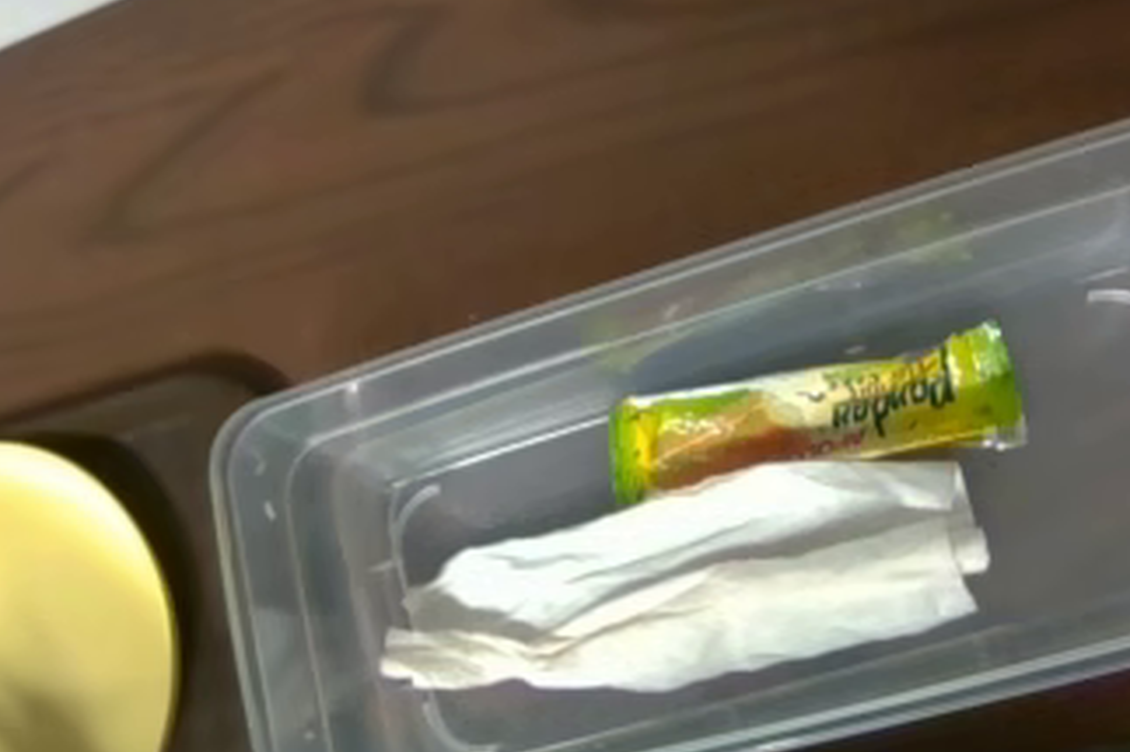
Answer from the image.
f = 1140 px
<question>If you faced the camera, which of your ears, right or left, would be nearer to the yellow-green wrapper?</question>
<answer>left</answer>
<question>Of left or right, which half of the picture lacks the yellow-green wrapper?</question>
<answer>left</answer>
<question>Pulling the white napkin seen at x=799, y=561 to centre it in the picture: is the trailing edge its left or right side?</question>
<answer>right</answer>
